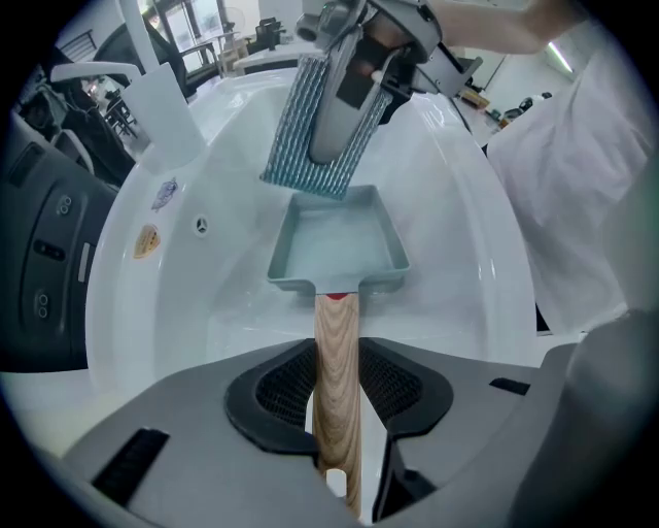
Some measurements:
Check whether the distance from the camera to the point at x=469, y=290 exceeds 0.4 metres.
no
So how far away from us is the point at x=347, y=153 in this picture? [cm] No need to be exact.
That's 12 centimetres.
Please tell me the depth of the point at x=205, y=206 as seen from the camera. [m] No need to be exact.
Its depth is about 0.14 metres.
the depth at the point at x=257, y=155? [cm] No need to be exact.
It's 23 centimetres away.
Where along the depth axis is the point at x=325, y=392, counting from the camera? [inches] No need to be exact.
About 4 inches.
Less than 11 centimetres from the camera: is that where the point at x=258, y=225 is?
no
